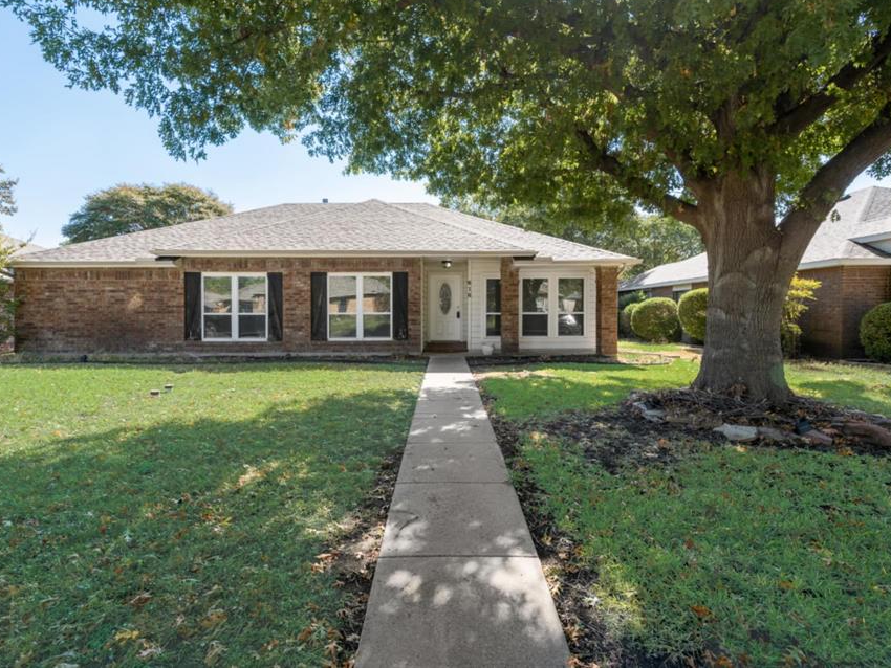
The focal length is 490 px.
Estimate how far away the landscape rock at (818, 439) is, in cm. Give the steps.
Opposite edges: (800, 434), (833, 440)
True size ≈ 36.4 cm
Size in the image = √((833 − 800)² + (440 − 434)²) = 34 px
Depth = focal length × true size / size in the image = 490 × 36.4 / 34 = 524.6 cm
